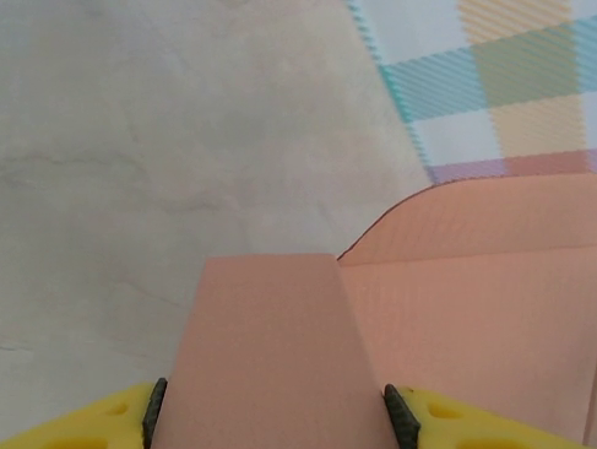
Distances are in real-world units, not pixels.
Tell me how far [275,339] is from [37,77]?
172 millimetres

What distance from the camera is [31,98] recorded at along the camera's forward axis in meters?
0.198

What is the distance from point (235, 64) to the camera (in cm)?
31.0

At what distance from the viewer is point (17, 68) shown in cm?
19.4

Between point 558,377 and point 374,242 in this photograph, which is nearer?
point 374,242

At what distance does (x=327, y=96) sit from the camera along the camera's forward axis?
0.408 metres

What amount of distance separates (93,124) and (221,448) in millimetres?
191

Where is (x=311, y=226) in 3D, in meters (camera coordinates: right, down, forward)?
(0.010, 0.002, 0.380)

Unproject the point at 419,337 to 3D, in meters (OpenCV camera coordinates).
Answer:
(0.039, 0.037, 0.156)

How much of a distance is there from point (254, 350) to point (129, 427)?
2.8cm

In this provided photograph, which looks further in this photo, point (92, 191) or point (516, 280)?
point (92, 191)

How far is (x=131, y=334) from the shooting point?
23.6 centimetres

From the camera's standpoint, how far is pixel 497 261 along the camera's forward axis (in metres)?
0.153

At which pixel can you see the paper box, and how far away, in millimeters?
(261,357), 91 millimeters

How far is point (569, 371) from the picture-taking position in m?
0.172

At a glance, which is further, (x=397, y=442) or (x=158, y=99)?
(x=158, y=99)

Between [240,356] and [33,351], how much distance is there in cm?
14.7

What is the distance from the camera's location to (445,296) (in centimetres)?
15.4
